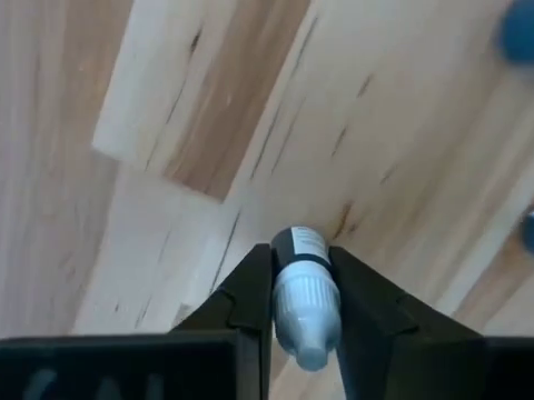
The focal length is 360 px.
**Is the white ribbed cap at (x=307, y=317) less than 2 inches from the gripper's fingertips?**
yes

